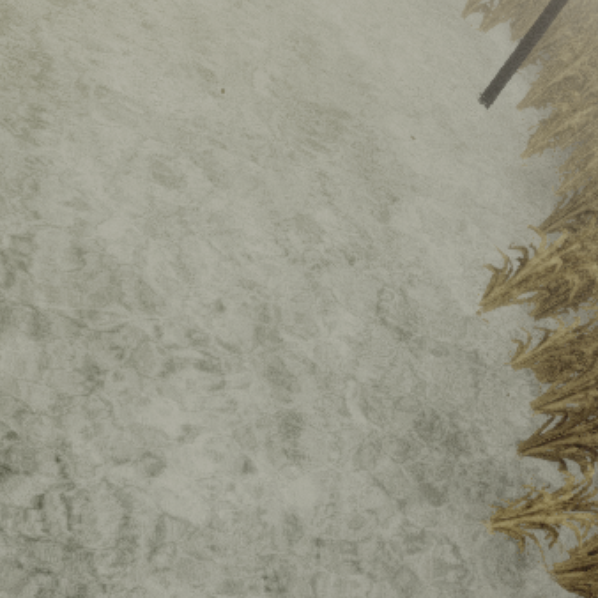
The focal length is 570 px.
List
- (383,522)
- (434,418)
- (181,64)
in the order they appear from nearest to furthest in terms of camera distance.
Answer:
(383,522), (434,418), (181,64)

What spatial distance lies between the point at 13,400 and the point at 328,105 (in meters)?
7.17

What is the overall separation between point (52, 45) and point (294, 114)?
12.0ft

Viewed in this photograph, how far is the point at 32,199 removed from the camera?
5551 millimetres

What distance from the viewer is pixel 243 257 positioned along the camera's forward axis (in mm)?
6775

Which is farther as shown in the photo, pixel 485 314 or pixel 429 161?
pixel 429 161

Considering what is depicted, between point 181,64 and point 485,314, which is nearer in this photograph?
point 181,64

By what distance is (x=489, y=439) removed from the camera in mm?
7458

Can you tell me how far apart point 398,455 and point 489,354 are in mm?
2603

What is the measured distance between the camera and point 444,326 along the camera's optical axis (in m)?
8.19

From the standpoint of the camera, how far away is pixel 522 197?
11547mm

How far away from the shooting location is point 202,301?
19.9ft

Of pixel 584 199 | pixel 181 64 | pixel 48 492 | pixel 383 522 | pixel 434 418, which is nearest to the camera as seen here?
pixel 48 492

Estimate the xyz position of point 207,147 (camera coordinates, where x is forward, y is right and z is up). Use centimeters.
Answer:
(749, -124, 196)

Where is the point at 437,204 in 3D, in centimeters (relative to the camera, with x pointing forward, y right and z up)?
(981, 213, 148)

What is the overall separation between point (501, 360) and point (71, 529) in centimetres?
636

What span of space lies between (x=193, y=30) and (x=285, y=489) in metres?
6.94

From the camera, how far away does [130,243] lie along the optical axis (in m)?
5.95

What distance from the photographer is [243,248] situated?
22.5ft

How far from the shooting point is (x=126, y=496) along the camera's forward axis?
4513mm

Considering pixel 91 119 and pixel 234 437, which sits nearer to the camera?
pixel 234 437

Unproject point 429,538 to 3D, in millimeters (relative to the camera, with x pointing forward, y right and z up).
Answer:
(6104, 1320, -2535)

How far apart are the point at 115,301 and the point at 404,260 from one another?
447 cm
